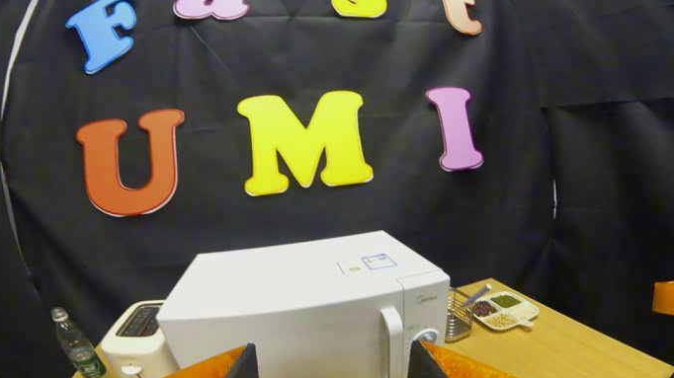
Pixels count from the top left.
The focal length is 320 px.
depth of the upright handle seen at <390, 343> It's roughly 35.4 cm from the lens.
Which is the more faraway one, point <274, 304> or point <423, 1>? Point <423, 1>, by depth.
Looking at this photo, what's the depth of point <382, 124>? I'd say 86.6 cm.
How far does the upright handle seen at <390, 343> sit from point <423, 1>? Estimated: 111.6 cm.
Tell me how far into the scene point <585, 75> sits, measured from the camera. Point <585, 75> sits about 74.9 cm away.
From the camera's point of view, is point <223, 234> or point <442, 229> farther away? Point <442, 229> lies farther out.
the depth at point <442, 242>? Depth: 89.3 cm.
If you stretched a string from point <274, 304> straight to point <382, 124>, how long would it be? Around 66.6 cm, point to point.
